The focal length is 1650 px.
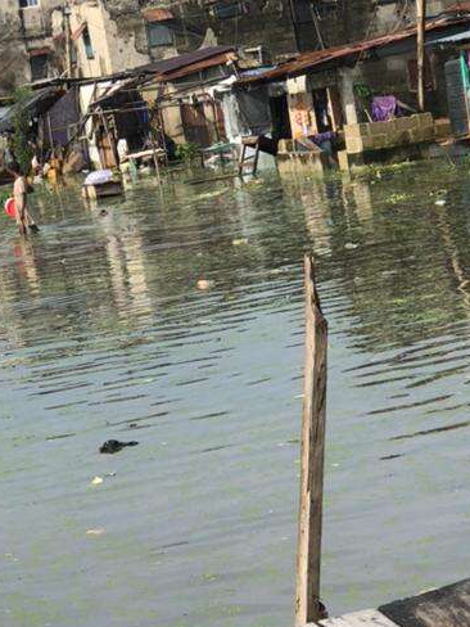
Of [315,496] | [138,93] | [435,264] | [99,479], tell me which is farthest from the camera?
[138,93]

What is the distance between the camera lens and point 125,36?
56.6 meters

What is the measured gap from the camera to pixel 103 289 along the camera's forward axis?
21.1 meters

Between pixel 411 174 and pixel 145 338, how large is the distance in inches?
730

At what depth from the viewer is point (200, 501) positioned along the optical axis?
29.9ft

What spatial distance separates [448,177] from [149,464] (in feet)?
70.6

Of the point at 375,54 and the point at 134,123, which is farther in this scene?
the point at 134,123

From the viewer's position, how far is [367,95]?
43.9m

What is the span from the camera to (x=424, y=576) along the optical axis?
23.7 feet

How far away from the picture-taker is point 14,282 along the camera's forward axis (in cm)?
2402

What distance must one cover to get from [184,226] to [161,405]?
692 inches

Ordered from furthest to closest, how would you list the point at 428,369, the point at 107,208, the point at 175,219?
the point at 107,208 → the point at 175,219 → the point at 428,369

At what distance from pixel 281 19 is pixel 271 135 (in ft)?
23.8

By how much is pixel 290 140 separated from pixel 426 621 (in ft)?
134

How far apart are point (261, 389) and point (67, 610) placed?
4.95 metres

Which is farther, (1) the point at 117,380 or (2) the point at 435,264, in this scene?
(2) the point at 435,264

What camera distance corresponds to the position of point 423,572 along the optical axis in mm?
7270

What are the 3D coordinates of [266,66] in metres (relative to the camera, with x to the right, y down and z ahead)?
(0.98, -7.74, 51.78)

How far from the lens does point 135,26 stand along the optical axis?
56.5 metres

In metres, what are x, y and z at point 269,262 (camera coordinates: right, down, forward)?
(0.44, -0.65, 21.17)

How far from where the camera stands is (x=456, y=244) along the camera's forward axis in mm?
19847

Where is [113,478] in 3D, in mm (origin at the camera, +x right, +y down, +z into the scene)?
(-743, 1010, 10049)

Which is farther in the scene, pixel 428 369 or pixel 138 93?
pixel 138 93
